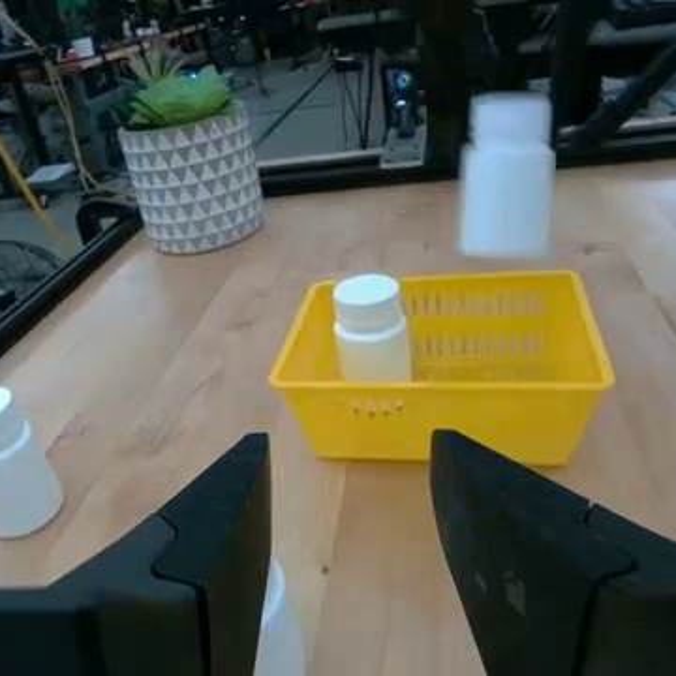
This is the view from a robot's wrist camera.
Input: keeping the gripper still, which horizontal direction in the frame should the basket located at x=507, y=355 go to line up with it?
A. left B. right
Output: A.
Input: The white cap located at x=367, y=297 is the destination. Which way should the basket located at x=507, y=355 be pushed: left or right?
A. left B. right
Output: A.
